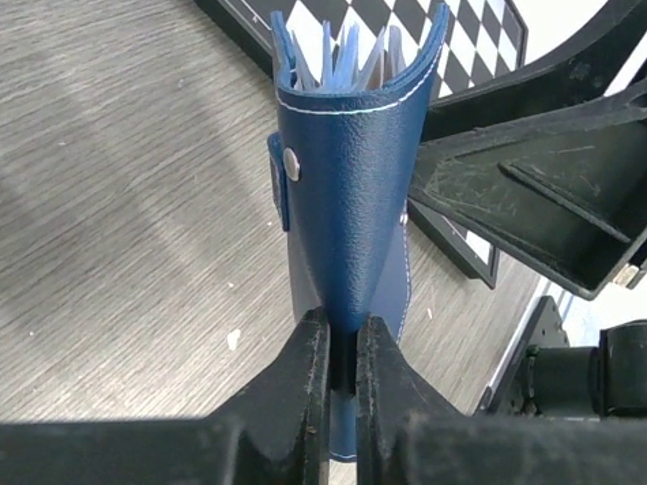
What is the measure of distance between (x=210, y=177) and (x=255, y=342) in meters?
0.088

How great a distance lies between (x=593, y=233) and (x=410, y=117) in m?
0.111

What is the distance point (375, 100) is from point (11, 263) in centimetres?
17.8

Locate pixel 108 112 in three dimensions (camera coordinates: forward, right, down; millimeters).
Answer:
(265, -95, -58)

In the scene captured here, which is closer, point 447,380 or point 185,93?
point 185,93

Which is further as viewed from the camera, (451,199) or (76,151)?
(76,151)

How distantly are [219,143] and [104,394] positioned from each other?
0.137m

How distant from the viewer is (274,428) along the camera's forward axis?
7.6 centimetres

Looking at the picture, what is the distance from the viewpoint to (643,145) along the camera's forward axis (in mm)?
180

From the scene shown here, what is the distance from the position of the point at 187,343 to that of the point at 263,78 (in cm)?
15.8

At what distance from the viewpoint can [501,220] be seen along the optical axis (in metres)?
0.195

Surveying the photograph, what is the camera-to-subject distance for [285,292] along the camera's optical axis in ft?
1.079

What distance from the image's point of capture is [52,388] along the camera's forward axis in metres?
0.230

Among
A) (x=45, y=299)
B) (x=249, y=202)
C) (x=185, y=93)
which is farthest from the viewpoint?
(x=249, y=202)

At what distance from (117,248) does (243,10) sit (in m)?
0.141

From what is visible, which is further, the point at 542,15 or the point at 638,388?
the point at 542,15

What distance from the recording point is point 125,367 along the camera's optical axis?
0.829 ft

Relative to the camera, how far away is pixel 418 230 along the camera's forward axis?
1.440ft

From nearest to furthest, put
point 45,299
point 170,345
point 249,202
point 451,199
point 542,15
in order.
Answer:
1. point 451,199
2. point 45,299
3. point 170,345
4. point 249,202
5. point 542,15

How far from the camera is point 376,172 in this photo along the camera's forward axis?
4.49 inches

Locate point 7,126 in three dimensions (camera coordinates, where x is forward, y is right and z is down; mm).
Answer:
(233, -122, -45)

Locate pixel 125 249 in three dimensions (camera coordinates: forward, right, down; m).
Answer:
(0.262, -0.086, 0.003)

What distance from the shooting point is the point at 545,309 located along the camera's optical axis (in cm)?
57.3
